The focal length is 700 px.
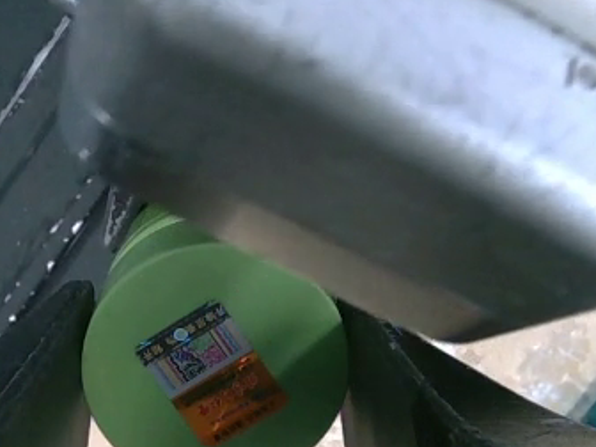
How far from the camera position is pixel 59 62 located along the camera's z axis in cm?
32.5

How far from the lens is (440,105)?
0.124 ft

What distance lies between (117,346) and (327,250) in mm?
83

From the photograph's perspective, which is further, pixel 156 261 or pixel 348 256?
pixel 156 261

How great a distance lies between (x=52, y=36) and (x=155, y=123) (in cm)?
31.0

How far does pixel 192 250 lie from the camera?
0.123m

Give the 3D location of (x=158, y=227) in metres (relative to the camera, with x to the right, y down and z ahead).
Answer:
(-0.028, 0.001, 0.137)

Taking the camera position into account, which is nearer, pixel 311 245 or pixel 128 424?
pixel 311 245

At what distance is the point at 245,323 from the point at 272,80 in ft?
0.308

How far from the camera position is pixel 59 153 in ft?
1.085

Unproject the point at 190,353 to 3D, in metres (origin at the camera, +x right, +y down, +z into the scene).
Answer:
(-0.020, 0.024, 0.127)

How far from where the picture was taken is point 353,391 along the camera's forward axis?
5.09 inches

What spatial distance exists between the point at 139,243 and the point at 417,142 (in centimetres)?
10.4

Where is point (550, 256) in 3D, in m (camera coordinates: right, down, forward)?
(0.015, 0.002, 0.043)

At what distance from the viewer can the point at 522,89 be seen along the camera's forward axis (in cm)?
4.0

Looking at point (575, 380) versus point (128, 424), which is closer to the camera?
point (128, 424)

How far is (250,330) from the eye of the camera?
128 millimetres

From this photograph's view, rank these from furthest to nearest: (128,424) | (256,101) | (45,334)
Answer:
(128,424)
(45,334)
(256,101)

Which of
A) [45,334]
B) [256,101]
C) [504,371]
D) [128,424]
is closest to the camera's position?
[256,101]

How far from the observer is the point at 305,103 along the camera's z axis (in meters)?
0.038

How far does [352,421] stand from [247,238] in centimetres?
8.5

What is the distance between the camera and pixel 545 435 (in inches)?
2.92
